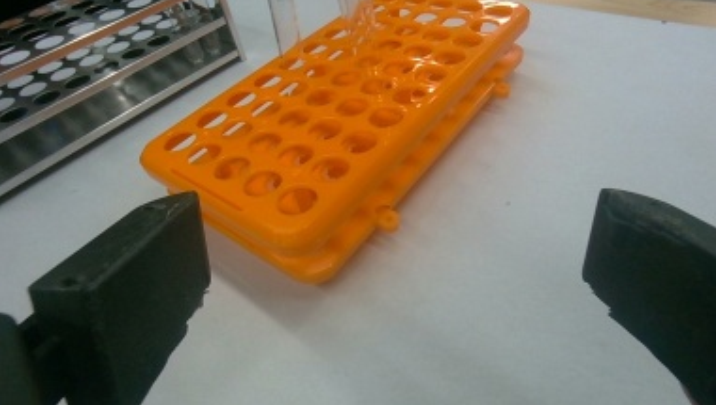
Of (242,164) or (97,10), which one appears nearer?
(242,164)

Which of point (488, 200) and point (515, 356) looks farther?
point (488, 200)

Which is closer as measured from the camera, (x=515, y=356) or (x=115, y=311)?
(x=115, y=311)

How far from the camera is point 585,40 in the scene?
1.087ft

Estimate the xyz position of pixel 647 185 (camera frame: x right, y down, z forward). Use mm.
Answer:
(158, -9, 218)

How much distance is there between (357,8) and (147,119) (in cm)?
19.5

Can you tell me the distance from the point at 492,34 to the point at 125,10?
265 mm

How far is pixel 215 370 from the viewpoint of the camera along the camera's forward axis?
0.596 feet

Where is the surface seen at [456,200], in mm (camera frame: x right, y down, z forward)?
(56, -1, 232)

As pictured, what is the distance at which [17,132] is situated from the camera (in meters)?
0.276

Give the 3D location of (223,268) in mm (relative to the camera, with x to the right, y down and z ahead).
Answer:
(-72, 36, 221)

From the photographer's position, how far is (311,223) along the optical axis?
6.67 inches

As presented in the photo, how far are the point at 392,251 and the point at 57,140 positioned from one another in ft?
0.854

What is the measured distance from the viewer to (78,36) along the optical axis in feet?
0.936

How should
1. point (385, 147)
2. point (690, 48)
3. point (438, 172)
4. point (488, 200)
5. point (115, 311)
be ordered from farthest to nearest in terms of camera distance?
point (690, 48) → point (438, 172) → point (488, 200) → point (385, 147) → point (115, 311)

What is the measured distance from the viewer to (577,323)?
0.173 metres

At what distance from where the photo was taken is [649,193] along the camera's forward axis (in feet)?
0.704

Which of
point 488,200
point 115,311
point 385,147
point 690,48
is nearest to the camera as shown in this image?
point 115,311

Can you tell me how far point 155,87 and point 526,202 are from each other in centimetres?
30.0

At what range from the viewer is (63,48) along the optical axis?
0.910ft

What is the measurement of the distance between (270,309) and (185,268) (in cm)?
12.6

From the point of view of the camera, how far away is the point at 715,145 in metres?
0.231

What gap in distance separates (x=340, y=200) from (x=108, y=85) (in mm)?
237
